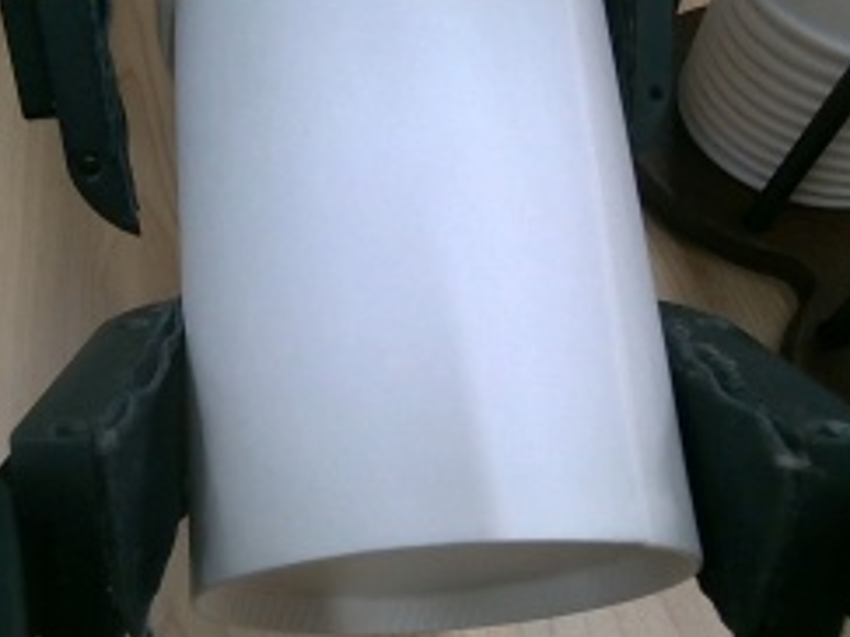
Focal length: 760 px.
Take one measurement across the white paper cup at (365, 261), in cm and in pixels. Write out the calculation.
Real size ≈ 5.2 cm
Endpoints: (184, 270), (645, 249)
Size in pixels = √((645 - 184)² + (270 - 249)²) = 461 px
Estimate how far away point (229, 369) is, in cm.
7.9
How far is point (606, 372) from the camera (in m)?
0.074
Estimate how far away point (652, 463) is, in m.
0.074
